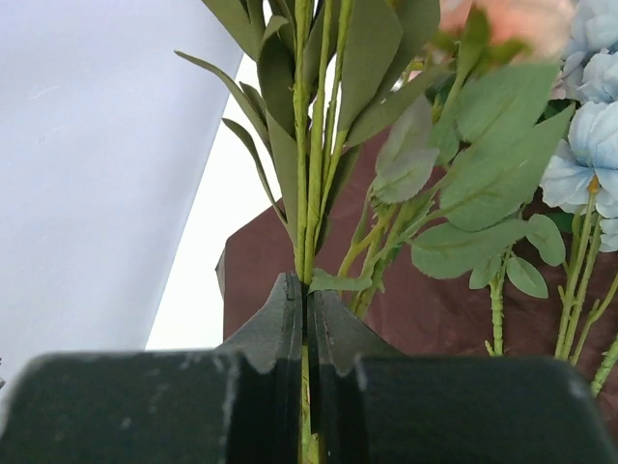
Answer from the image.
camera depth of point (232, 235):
44.7 cm.
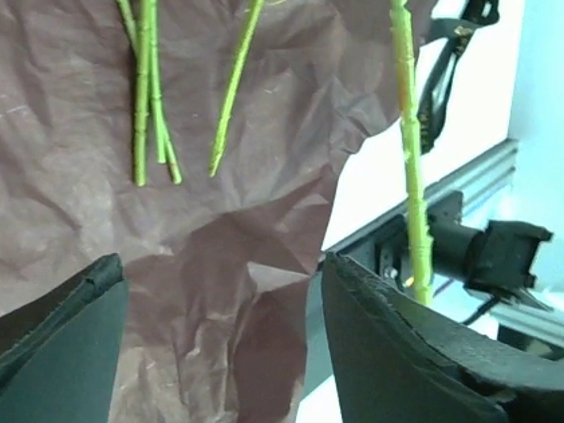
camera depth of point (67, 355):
9.1 cm.
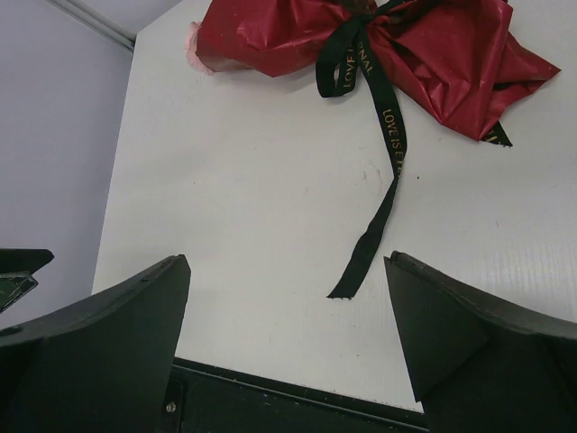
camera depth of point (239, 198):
50.3 cm.
